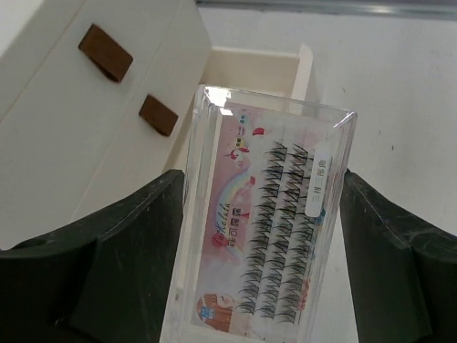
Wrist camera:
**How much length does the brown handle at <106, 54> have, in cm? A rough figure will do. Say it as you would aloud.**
Three centimetres.

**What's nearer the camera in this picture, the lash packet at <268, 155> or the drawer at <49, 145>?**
The lash packet.

